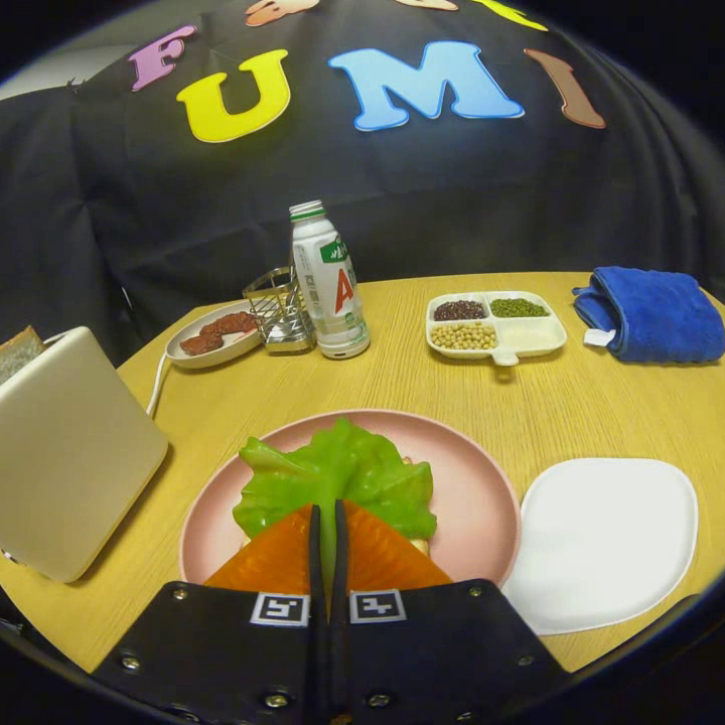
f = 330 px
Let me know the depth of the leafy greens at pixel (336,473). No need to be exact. 16cm
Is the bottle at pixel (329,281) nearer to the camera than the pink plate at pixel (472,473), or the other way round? the pink plate
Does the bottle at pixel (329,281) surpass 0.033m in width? yep
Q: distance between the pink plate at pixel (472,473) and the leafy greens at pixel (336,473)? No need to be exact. 9cm
